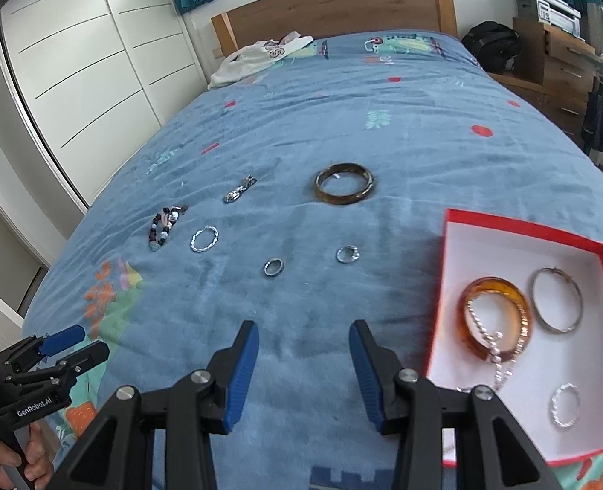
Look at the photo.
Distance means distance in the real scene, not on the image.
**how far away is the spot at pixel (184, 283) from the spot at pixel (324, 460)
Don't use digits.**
twenty-four centimetres

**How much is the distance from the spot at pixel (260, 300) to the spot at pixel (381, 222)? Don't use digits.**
fourteen centimetres

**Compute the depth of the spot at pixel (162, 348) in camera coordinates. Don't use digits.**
twenty-four centimetres

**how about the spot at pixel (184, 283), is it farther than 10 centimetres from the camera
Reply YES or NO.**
YES

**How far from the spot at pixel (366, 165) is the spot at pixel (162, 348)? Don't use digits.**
thirty-four centimetres

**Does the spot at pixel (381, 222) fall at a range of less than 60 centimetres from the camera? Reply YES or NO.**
YES

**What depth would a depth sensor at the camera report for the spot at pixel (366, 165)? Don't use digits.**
thirty-four centimetres

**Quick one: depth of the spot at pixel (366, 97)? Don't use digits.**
fifty-four centimetres

